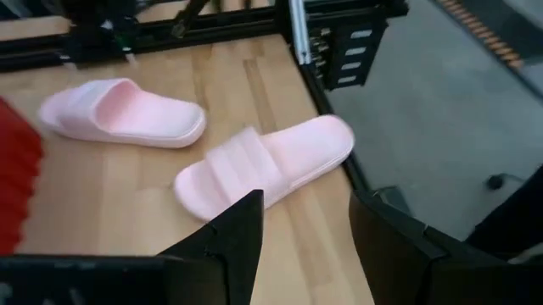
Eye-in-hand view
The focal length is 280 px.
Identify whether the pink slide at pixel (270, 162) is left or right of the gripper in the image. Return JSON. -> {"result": "left"}
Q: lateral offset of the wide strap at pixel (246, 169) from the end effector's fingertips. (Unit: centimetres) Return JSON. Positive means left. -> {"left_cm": 4.4}
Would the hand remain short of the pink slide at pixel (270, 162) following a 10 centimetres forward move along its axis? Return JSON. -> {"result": true}
